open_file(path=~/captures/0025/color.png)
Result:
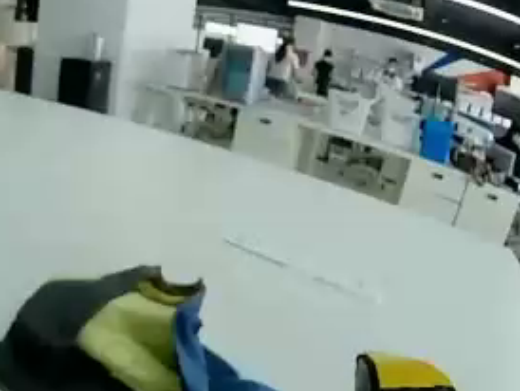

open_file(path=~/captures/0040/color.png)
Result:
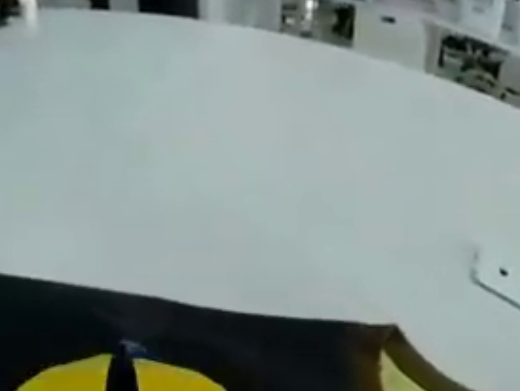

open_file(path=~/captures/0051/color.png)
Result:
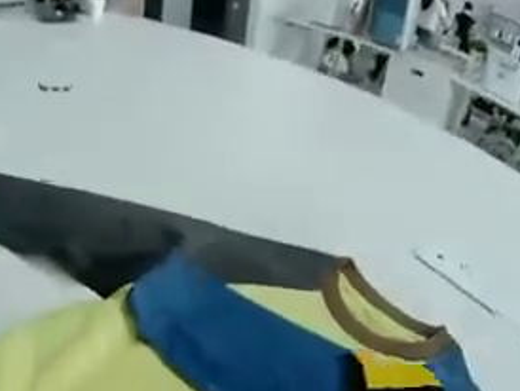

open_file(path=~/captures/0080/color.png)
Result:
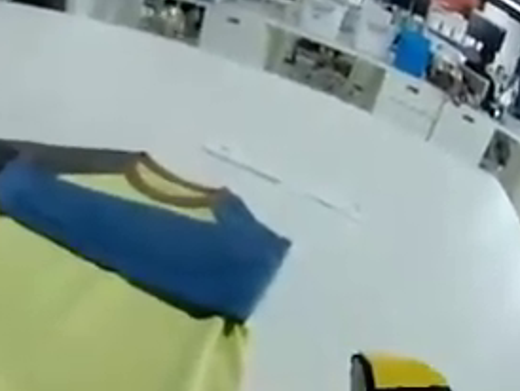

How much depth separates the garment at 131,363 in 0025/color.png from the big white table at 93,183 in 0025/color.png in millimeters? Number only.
449
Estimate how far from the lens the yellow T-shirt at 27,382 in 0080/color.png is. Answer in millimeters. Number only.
227
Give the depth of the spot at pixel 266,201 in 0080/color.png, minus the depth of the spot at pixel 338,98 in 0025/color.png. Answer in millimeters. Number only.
-1961
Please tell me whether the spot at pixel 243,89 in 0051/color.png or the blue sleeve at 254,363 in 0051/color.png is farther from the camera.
spot at pixel 243,89 in 0051/color.png
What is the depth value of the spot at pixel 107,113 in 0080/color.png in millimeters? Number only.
622
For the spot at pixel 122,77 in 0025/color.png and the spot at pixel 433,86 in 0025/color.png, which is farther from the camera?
spot at pixel 433,86 in 0025/color.png
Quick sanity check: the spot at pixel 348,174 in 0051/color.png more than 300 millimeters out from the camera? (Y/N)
Y.
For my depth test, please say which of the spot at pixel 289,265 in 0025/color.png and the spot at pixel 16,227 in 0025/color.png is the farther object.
spot at pixel 289,265 in 0025/color.png
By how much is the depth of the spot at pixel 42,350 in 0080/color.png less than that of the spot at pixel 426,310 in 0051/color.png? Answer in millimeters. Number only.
123
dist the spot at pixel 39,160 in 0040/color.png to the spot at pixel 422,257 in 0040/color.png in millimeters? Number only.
377
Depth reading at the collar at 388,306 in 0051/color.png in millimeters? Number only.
365
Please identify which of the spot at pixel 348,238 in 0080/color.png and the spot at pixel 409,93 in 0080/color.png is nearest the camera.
spot at pixel 348,238 in 0080/color.png
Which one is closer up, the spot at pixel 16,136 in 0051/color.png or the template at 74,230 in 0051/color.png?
template at 74,230 in 0051/color.png
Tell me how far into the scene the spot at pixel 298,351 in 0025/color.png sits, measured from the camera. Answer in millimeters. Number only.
466
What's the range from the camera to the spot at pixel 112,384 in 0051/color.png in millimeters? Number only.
230
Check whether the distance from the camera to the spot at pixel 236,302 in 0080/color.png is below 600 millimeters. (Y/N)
Y.
